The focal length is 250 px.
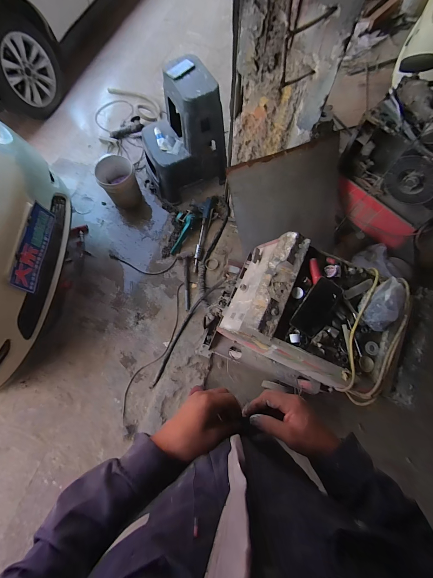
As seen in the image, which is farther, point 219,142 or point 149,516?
point 219,142

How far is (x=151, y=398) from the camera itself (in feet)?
4.654

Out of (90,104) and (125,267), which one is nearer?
(125,267)

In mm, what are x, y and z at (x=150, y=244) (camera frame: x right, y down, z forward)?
(-464, -307, 1735)

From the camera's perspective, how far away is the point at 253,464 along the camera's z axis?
1.090ft

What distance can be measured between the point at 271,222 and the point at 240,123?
0.503 m

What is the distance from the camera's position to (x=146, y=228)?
178.3cm

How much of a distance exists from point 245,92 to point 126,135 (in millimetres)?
1322

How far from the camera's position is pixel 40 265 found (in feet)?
4.024

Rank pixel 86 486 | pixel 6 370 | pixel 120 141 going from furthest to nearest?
pixel 120 141
pixel 6 370
pixel 86 486

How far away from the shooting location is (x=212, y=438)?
1.217 feet

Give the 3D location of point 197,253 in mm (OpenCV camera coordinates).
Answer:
(-129, -238, 1677)

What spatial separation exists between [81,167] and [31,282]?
4.176 feet

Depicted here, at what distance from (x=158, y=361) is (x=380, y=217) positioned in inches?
62.28

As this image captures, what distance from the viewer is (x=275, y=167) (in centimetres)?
121.5

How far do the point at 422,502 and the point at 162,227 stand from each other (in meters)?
2.131

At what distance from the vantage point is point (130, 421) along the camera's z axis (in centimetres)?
140.1

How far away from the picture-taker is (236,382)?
1466mm

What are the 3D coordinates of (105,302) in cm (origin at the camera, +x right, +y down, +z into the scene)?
(-72.2, 8.8, 162.0)

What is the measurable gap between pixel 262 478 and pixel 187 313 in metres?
1.285

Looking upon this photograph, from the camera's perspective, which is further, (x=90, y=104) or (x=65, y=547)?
(x=90, y=104)

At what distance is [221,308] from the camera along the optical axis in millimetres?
947

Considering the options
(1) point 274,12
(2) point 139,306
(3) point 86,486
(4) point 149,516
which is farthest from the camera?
(2) point 139,306
